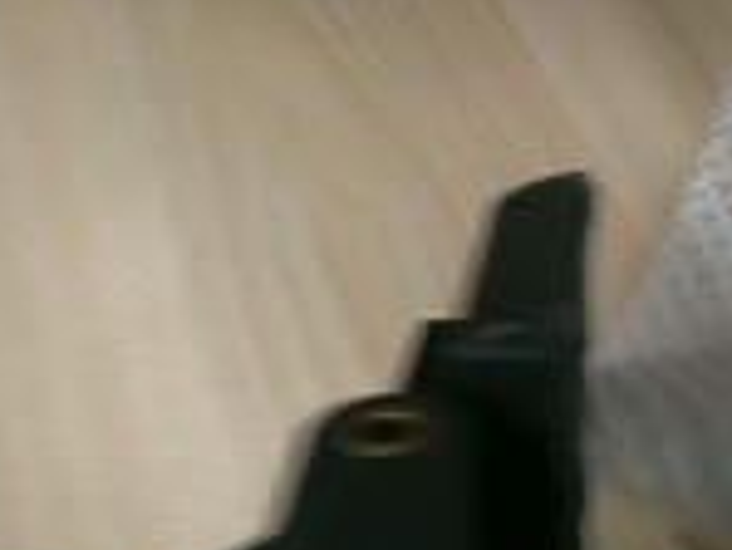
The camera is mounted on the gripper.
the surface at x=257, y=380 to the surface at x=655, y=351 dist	5.5 centimeters
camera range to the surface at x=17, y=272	16.6 centimeters
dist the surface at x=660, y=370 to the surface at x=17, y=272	9.5 centimeters
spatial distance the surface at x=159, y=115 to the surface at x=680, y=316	8.7 centimeters
